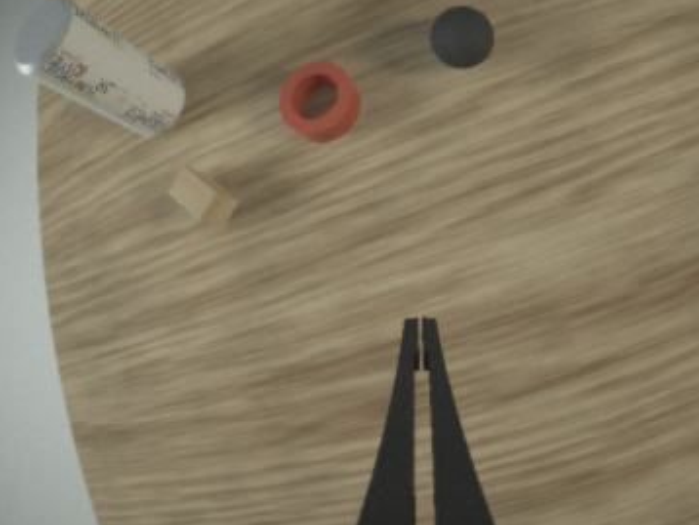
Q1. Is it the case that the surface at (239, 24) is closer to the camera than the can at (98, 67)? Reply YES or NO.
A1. NO

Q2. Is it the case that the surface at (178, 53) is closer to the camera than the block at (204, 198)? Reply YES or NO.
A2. NO

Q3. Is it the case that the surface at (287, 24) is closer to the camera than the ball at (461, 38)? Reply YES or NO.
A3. NO

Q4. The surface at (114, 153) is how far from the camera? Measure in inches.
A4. 15.6 inches

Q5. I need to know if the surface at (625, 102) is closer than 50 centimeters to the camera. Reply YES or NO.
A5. YES

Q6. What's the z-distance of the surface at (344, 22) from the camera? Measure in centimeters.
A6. 34.1 centimeters

